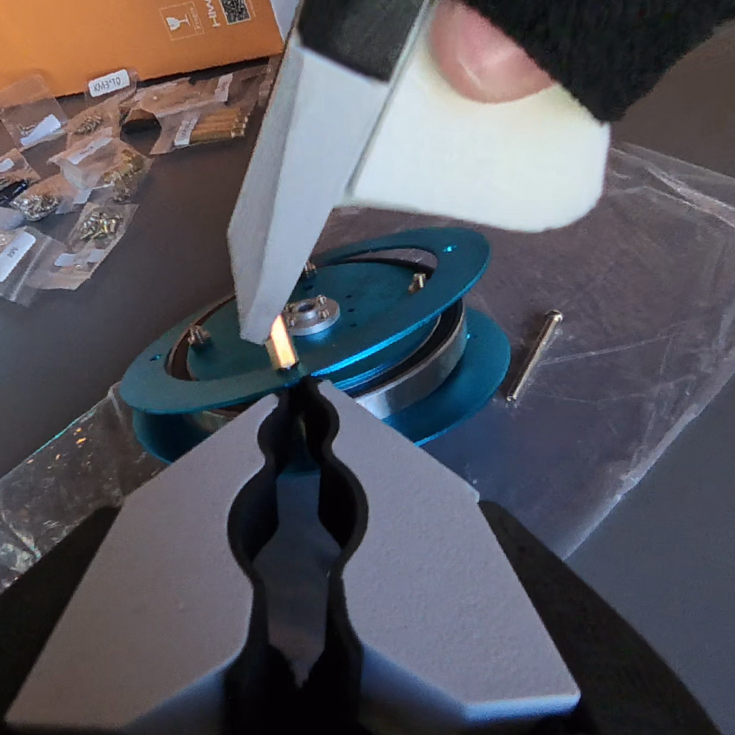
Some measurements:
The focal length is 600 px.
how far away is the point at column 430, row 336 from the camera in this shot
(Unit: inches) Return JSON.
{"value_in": 6.3}
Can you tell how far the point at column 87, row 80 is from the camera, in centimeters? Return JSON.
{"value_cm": 43.6}
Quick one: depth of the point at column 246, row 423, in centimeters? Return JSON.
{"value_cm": 11.4}
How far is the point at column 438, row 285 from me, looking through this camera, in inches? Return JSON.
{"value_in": 6.2}
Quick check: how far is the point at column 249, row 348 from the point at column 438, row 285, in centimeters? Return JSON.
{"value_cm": 5.3}
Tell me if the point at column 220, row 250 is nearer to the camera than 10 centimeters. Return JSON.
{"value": false}
